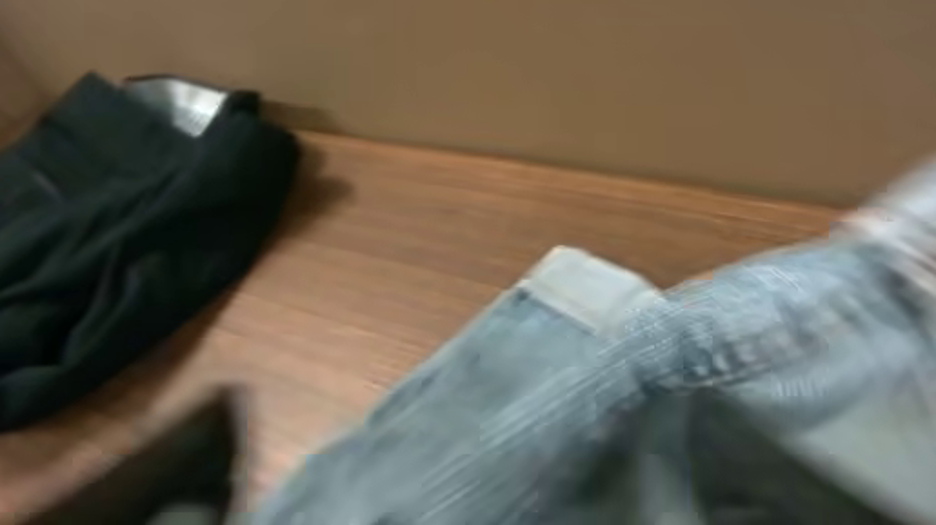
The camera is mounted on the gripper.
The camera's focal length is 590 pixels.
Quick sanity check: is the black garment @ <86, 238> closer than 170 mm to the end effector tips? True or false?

False.

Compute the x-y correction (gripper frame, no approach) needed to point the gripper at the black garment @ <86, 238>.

230 mm to the left, then 94 mm down.

